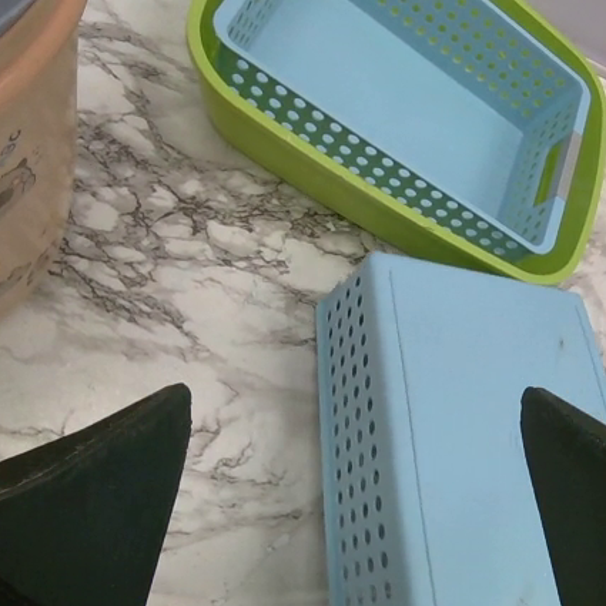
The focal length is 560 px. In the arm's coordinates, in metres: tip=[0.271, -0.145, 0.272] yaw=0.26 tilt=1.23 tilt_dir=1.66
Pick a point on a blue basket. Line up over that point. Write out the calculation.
Blue basket: at (434, 350)
Spot straight below the gripper: (195, 465)
Gap right in the image ≈ 0.123 m
Gap up in the image ≈ 0.069 m
Image right, in the arm's axes = (cos(yaw), sin(yaw)) = (cos(0.26), sin(0.26)) = (0.966, 0.257)
Image up, in the arm's axes = (-sin(yaw), cos(yaw)) = (-0.257, 0.966)
Move = gap right × image right + gap up × image up = 0.123 × (0.966, 0.257) + 0.069 × (-0.257, 0.966) = (0.101, 0.098) m
New position = tip + move = (0.271, -0.145) + (0.101, 0.098) = (0.372, -0.047) m
Distance to move = √(0.101² + 0.098²) = 0.141 m
Lined up to begin with (within 0.02 m)? 0.141 ≥ 0.02, so no
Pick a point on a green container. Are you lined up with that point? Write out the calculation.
Green container: at (294, 158)
Spot straight below the gripper: (195, 465)
Gap right in the image ≈ 0.038 m
Gap up in the image ≈ 0.212 m
Image right, in the arm's axes = (cos(yaw), sin(yaw)) = (cos(0.26), sin(0.26)) = (0.966, 0.257)
Image up, in the arm's axes = (-sin(yaw), cos(yaw)) = (-0.257, 0.966)
Move = gap right × image right + gap up × image up = 0.038 × (0.966, 0.257) + 0.212 × (-0.257, 0.966) = (-0.018, 0.215) m
New position = tip + move = (0.271, -0.145) + (-0.018, 0.215) = (0.253, 0.070) m
Distance to move = √((-0.018)² + 0.215²) = 0.216 m
Lined up (within 0.02 m)? 0.216 ≥ 0.02, so no
